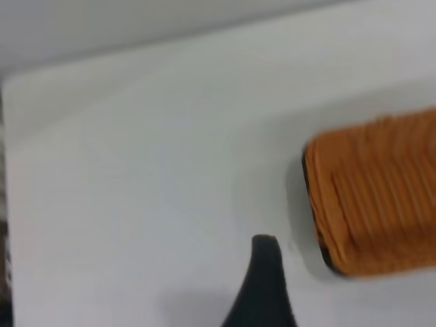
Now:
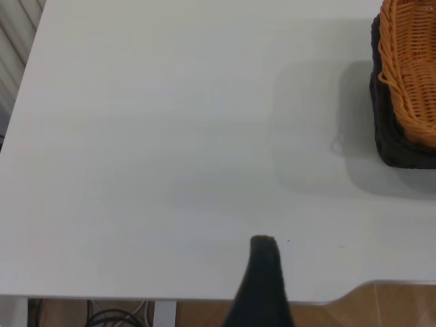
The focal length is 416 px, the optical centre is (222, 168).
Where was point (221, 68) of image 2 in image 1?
[180, 197]
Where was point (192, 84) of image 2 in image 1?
[159, 221]
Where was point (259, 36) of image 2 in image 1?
[205, 155]
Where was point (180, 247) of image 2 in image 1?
out of view
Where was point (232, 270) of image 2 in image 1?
out of view
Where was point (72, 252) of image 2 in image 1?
out of view
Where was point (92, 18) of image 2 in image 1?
[51, 172]
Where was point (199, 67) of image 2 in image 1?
[161, 200]
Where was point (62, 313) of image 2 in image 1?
out of view
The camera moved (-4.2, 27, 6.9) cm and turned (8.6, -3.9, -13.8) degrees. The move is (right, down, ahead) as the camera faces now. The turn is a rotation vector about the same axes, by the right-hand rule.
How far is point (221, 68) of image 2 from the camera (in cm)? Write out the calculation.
In image 1: (180, 197)
Lens distortion: small
Corrected for the turn = (180, 197) rotated by (-8.6, 3.9, 13.8) degrees = (194, 252)
Shift in y = 252 - 68 = 184 px
Pixels from centre = 252 - 168 = 84 px
Depth = (focal length · move down - pixels from centre · move ahead) / shift = (416 · 27 - 84 · 6.9) / 184 = (11232 - 579.6) / 184 = 10652.4 / 184 = 57.9 cm
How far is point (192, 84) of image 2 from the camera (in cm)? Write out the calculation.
In image 1: (159, 221)
Lens distortion: small
Corrected for the turn = (159, 221) rotated by (-8.6, 3.9, 13.8) degrees = (168, 271)
Shift in y = 271 - 84 = 187 px
Pixels from centre = 271 - 168 = 103 px
Depth = (focal length · move down - pixels from centre · move ahead) / shift = (416 · 27 - 103 · 6.9) / 187 = (11232 - 710.7) / 187 = 10521.3 / 187 = 56.3 cm
